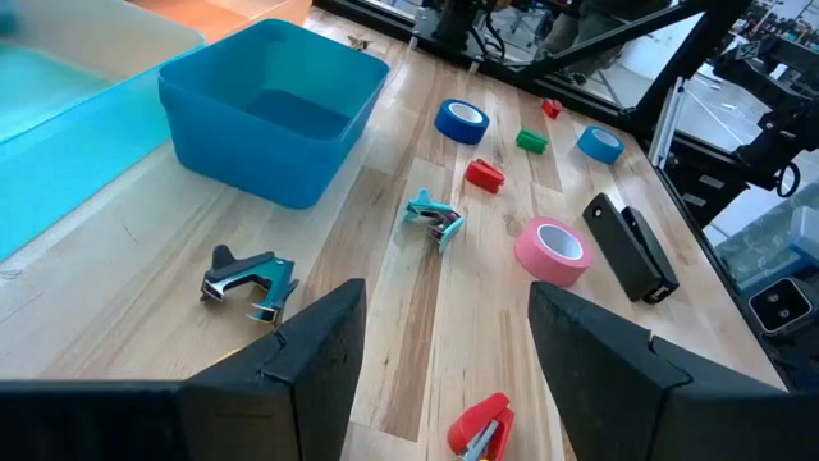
### How far are you from the small metal-jawed staple remover at (262,269)? Measure from the fingertips. In cm, please.
The fingertips are 16.6 cm from the small metal-jawed staple remover at (262,269).

